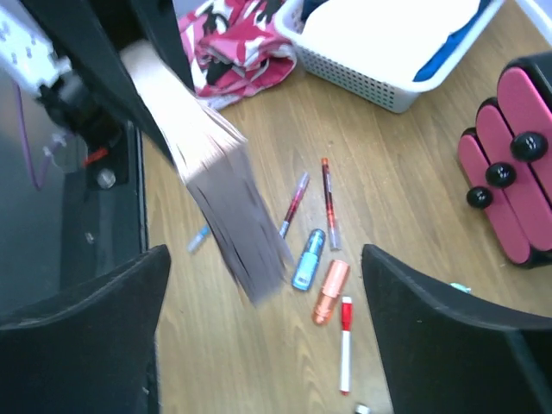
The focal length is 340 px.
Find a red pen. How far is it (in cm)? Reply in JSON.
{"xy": [346, 302], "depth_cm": 42.5}
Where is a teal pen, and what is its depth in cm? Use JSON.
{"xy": [192, 246], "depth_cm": 48.2}
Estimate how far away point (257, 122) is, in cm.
56.4
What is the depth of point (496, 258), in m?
0.43
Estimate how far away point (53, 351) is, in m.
0.07
